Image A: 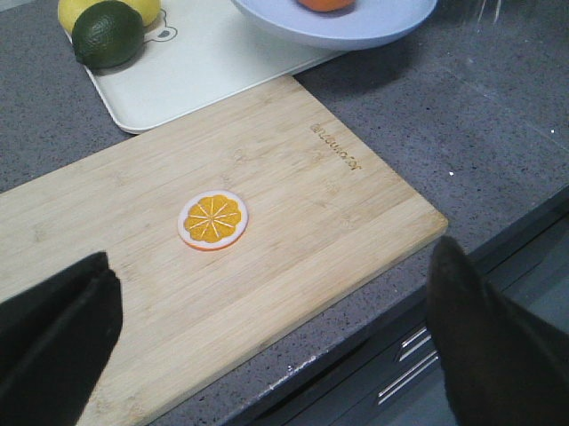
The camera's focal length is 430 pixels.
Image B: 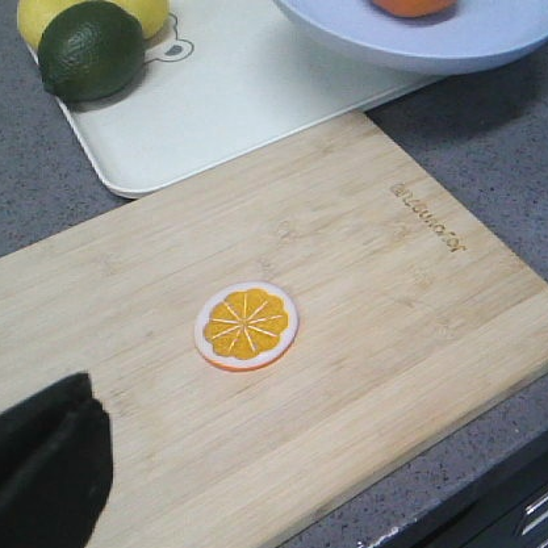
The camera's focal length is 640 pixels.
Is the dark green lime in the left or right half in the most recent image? left
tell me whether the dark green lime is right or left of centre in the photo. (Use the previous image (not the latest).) left
